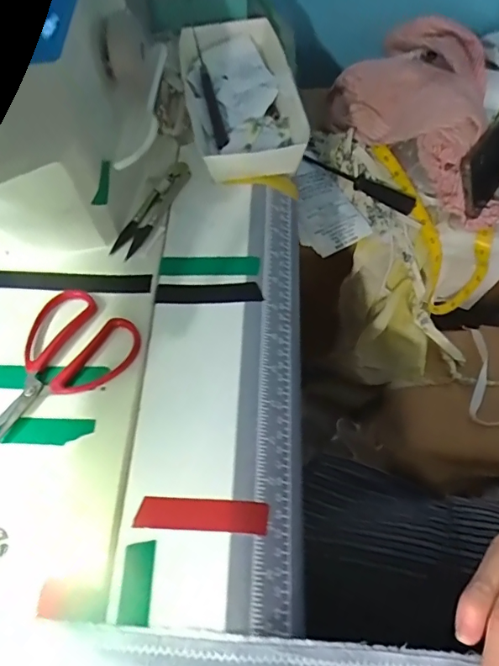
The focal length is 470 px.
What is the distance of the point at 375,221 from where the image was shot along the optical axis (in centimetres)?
59.3

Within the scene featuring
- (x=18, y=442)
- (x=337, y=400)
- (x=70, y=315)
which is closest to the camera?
(x=18, y=442)

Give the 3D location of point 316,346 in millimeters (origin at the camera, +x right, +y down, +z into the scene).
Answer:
(106, 21, 742)

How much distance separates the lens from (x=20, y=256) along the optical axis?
0.37 meters

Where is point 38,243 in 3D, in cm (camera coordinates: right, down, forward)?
(-16.6, -7.0, 36.7)

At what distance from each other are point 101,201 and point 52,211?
0.110ft

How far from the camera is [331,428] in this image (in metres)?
1.13

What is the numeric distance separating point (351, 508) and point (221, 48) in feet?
1.48

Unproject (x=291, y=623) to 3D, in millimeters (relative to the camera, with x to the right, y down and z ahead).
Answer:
(22, 157, 253)

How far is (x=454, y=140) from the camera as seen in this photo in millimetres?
547

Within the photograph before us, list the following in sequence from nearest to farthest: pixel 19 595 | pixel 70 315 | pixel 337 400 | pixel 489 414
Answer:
pixel 19 595 < pixel 70 315 < pixel 489 414 < pixel 337 400

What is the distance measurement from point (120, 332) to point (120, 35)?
0.646ft

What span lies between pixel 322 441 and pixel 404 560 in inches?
22.94

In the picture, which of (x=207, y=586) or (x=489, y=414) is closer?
(x=207, y=586)

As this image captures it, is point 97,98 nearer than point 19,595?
No

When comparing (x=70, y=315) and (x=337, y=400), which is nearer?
(x=70, y=315)

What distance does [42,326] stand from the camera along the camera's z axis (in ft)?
1.09

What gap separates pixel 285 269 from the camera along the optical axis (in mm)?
372

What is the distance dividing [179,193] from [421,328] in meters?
0.40

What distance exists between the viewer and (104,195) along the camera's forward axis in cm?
33.3

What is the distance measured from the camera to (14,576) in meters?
0.26

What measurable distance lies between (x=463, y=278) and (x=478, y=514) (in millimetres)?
355

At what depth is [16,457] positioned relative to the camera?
0.961ft
